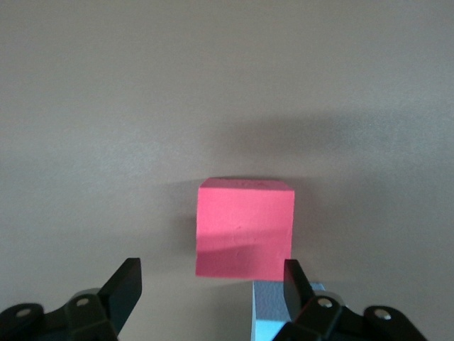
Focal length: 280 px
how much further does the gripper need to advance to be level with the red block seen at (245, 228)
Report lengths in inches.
0.5 in
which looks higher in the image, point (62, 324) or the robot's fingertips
the robot's fingertips
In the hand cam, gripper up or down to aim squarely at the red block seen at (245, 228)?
up
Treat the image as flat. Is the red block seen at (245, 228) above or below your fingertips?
above
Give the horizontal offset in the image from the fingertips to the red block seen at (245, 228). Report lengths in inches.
0.8 in to the right
